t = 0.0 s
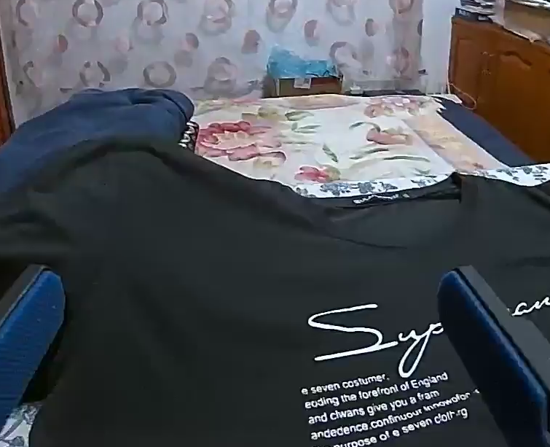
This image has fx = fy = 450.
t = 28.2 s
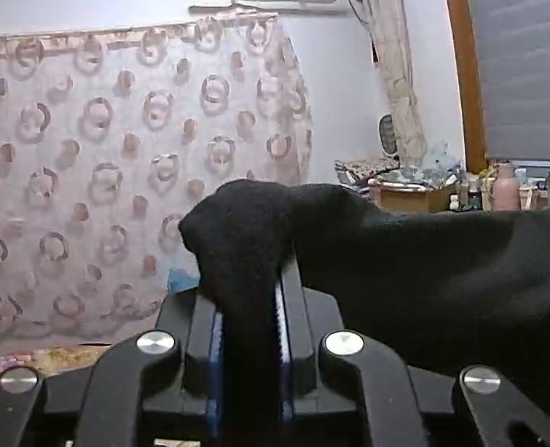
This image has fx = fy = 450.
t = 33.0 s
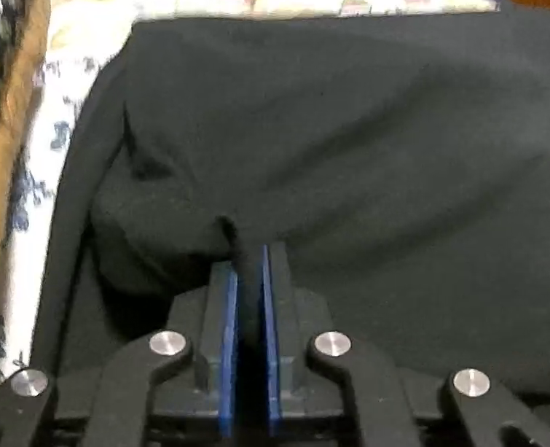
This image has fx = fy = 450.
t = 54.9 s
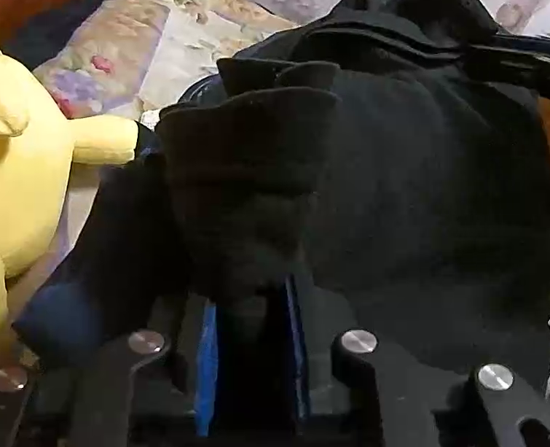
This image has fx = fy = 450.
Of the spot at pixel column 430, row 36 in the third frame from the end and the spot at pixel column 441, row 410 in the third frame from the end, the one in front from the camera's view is the spot at pixel column 441, row 410 in the third frame from the end.
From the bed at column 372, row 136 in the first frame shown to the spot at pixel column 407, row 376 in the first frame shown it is 112.1 cm.
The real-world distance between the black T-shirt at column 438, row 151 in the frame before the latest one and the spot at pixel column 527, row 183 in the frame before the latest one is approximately 4.6 cm.
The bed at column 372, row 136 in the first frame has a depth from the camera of 130.6 cm.
